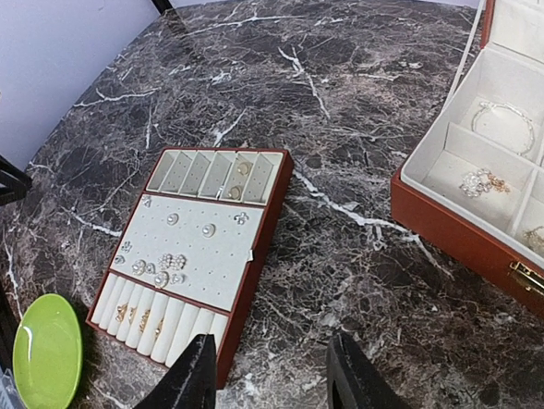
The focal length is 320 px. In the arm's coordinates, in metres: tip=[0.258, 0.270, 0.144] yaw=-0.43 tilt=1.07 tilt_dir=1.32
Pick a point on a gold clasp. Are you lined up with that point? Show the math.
Gold clasp: at (534, 283)
Where the gripper would land if lowered straight down: (331, 361)
Offset right in the picture ≈ 0.135 m
Offset up in the picture ≈ 0.020 m
Picture right, in the arm's axes = (cos(yaw), sin(yaw)) = (cos(-0.43), sin(-0.43)) = (0.909, -0.417)
Picture up, in the arm's axes = (-sin(yaw), cos(yaw)) = (0.417, 0.909)
Move = offset right × picture right + offset up × picture up = 0.135 × (0.909, -0.417) + 0.020 × (0.417, 0.909) = (0.131, -0.038) m
New position = tip + move = (0.258, 0.270) + (0.131, -0.038) = (0.389, 0.232) m
Length of the move = √(0.131² + (-0.038)²) = 0.136 m
Lined up (within 0.02 m)? 0.136 ≥ 0.02, so no
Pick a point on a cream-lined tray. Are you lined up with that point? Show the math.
Cream-lined tray: at (181, 277)
Where the gripper would land if lowered straight down: (331, 361)
Offset right in the picture ≈ -0.116 m
Offset up in the picture ≈ 0.069 m
Picture right, in the arm's axes = (cos(yaw), sin(yaw)) = (cos(-0.43), sin(-0.43)) = (0.909, -0.417)
Picture up, in the arm's axes = (-sin(yaw), cos(yaw)) = (0.417, 0.909)
Move = offset right × picture right + offset up × picture up = -0.116 × (0.909, -0.417) + 0.069 × (0.417, 0.909) = (-0.077, 0.111) m
New position = tip + move = (0.258, 0.270) + (-0.077, 0.111) = (0.181, 0.381) m
Length of the move = √((-0.077)² + 0.111²) = 0.135 m
Lined up (within 0.02 m)? 0.135 ≥ 0.02, so no
